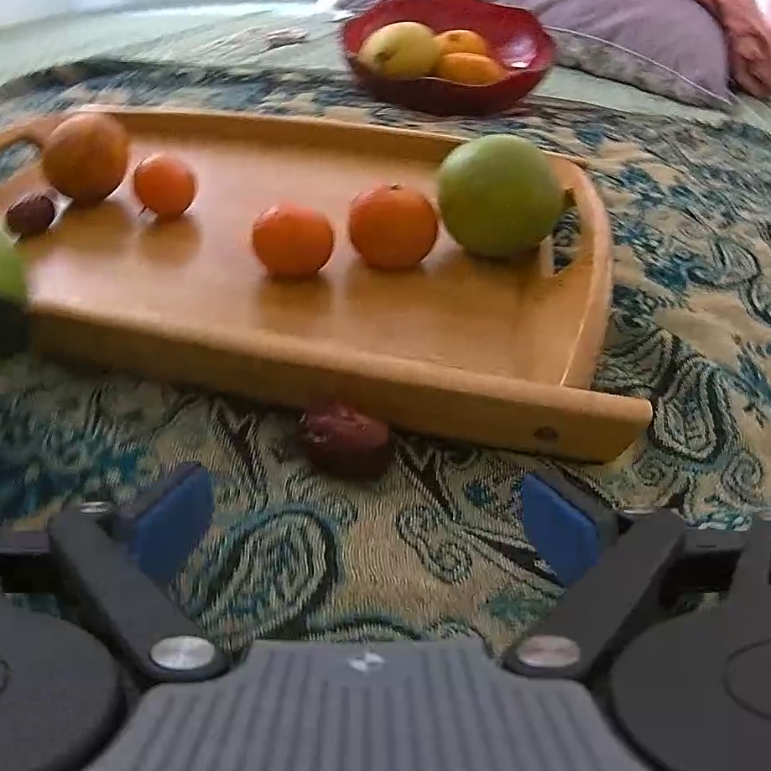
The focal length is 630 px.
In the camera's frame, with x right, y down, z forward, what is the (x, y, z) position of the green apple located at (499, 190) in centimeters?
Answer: (5.8, -5.8, 26.7)
